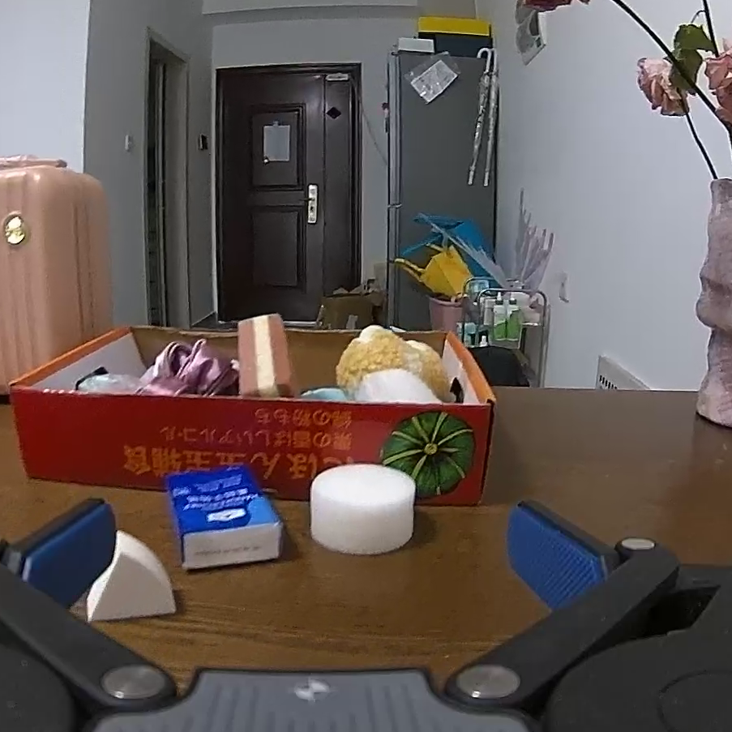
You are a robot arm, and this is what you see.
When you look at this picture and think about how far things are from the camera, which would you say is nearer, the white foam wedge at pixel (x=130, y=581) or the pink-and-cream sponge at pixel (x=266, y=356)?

white foam wedge

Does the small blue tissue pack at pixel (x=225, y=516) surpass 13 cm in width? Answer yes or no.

No.

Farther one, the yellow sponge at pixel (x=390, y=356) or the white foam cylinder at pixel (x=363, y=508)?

yellow sponge

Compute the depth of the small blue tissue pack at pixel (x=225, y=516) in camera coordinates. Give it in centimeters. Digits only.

31.3

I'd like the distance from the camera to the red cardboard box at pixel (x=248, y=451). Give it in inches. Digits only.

15.0

